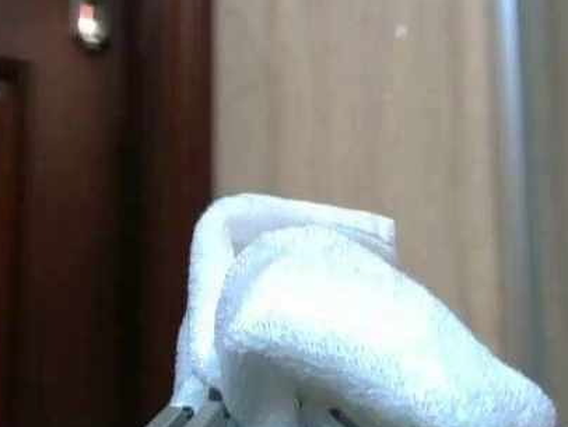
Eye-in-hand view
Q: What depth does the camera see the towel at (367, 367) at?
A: 14.5 centimeters
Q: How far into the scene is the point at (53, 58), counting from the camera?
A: 54.1 centimeters
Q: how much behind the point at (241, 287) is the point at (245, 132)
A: 39.3 centimeters
